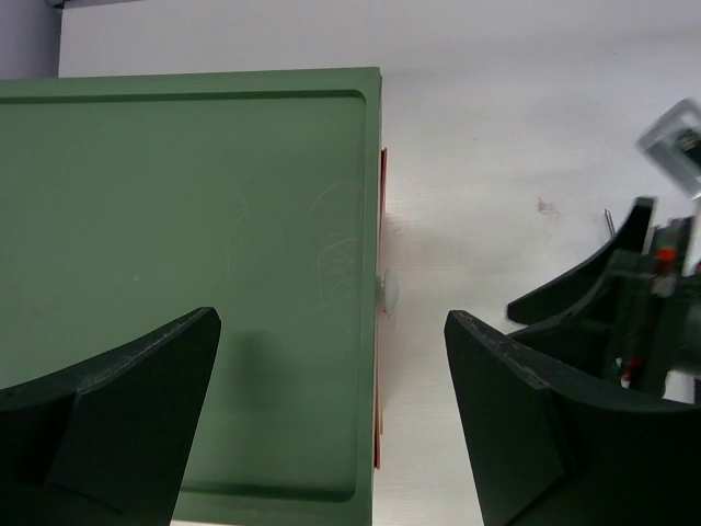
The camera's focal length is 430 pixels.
Point (644, 20) is how far from the camera? (Unit: cm) Round it.
Answer:
40
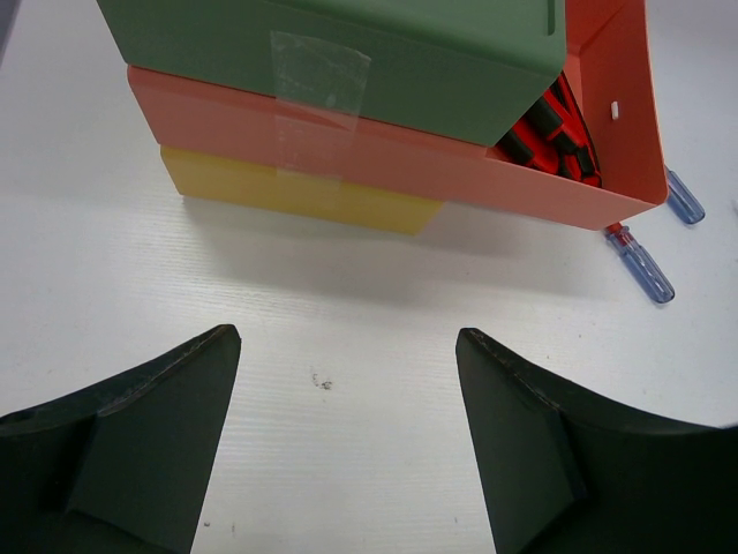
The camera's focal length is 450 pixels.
Point (208, 474) is how far from the camera? (Unit: cm) Round it.
Answer:
12
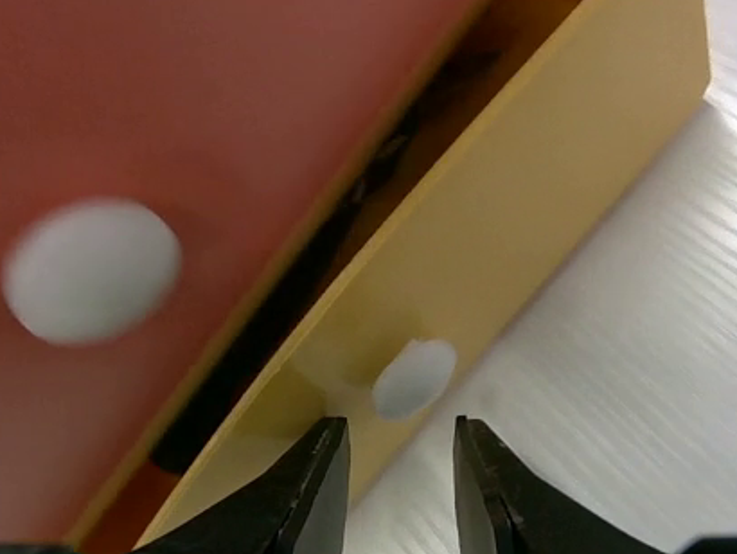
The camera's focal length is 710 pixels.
Point (617, 2) is how far from the camera? (Unit: cm) Round it.
Answer:
12
